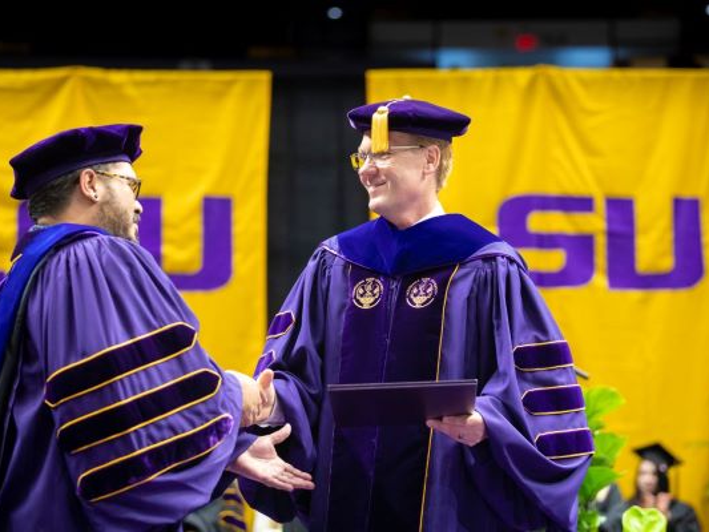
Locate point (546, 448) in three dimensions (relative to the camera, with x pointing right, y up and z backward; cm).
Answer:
(58, -56, -359)

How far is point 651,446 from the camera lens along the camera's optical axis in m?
8.06

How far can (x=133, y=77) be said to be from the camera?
27.1 ft

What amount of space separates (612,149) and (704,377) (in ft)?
5.73

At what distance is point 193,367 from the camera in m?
3.10

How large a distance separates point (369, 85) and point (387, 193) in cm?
461

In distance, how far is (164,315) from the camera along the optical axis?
3.09m

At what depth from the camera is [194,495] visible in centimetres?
300

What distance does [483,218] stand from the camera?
8.29 metres

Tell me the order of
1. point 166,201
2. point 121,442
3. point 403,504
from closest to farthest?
point 121,442
point 403,504
point 166,201

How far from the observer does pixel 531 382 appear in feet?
11.9

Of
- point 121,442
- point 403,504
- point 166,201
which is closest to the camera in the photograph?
point 121,442

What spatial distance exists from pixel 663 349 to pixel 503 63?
2936 millimetres

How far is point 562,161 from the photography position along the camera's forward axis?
834 centimetres

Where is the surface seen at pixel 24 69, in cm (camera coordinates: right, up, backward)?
(-236, 141, -842)

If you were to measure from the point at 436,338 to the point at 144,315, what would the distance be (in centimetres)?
104

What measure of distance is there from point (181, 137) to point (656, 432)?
3969mm

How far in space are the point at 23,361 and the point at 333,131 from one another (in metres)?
5.62

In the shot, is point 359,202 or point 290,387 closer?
point 290,387

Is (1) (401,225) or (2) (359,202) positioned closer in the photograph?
(1) (401,225)

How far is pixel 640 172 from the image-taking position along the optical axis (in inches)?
330

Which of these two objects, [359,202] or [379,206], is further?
[359,202]

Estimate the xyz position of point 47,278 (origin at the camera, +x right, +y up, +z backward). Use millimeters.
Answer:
(-800, -33, -3060)
